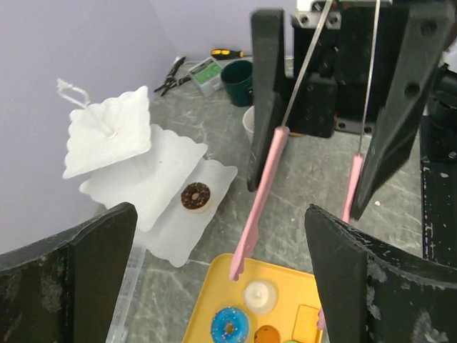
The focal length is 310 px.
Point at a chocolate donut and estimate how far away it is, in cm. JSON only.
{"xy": [197, 193], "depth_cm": 67.4}
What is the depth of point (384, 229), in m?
0.549
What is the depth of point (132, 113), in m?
0.507
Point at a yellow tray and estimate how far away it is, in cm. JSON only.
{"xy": [293, 282], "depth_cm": 54.0}
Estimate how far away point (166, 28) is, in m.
0.960
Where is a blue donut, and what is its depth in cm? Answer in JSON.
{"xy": [230, 321], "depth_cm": 51.2}
